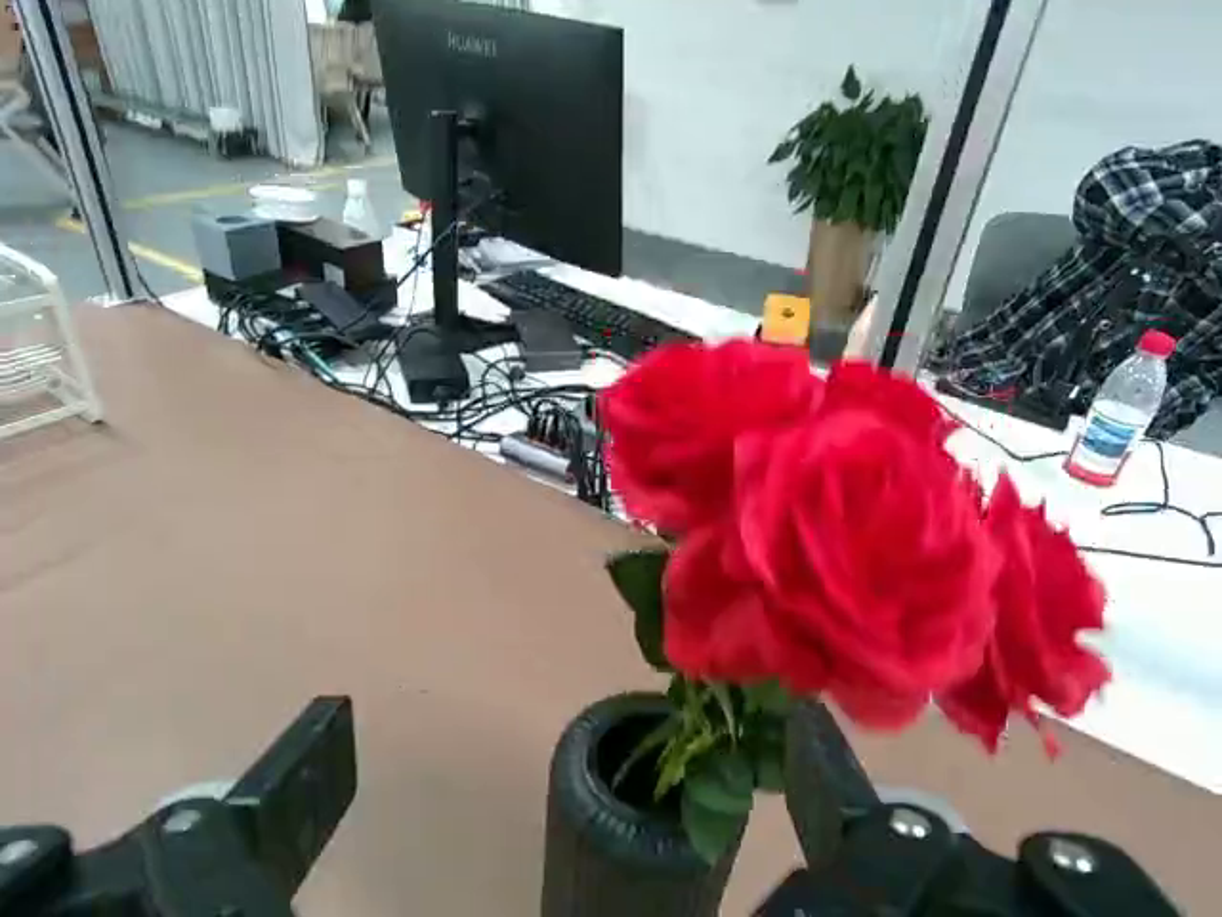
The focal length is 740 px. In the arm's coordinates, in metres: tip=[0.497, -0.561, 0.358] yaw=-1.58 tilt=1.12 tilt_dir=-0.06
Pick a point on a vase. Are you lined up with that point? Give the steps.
Vase: at (621, 858)
Going straight down, the gripper lands: below the image
Error right in the image: about 0.026 m
Error up in the image: about 0.065 m
Image right, in the arm's axes = (cos(yaw), sin(yaw)) = (cos(-1.58), sin(-1.58)) = (-0.009, -1.000)
Image up, in the arm's axes = (-sin(yaw), cos(yaw)) = (1.000, -0.009)
Move = error right * image right + error up * image up = 0.026 * (-0.009, -1.000) + 0.065 * (1.000, -0.009) = (0.065, -0.027) m
Target = tip + move = (0.497, -0.561) + (0.065, -0.027) = (0.562, -0.588) m
Distance to move = sqrt(0.065^2 + (-0.027)^2) = 0.070 m
Lined up (within 0.02 m)? 0.070 >= 0.02, so no
